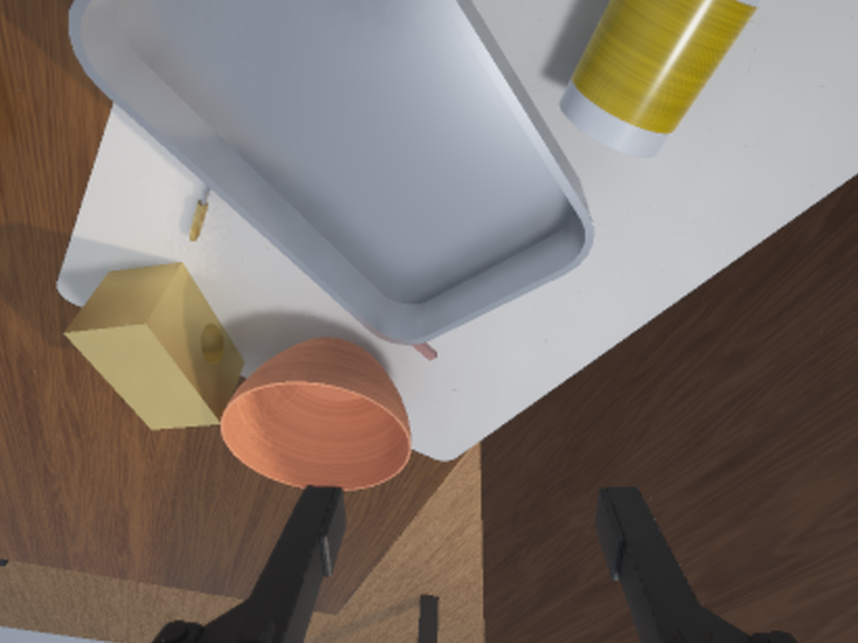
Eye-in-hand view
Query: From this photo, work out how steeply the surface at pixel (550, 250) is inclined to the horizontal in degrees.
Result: 89 degrees
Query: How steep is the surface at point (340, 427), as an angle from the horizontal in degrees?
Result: 59 degrees
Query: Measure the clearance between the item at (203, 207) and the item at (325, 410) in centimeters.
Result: 10.9 cm
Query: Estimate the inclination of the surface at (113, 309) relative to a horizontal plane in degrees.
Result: 90 degrees
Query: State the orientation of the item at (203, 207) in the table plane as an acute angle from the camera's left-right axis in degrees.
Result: 62 degrees
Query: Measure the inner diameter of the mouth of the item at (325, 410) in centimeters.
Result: 15.6 cm
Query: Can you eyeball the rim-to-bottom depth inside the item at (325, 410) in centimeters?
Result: 8.0 cm
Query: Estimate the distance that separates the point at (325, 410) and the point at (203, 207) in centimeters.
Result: 23.8 cm
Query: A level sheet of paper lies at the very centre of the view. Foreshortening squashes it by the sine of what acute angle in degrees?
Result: 46 degrees
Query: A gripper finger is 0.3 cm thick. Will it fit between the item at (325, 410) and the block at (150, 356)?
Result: yep
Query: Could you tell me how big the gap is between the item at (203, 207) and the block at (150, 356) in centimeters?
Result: 3.0 cm
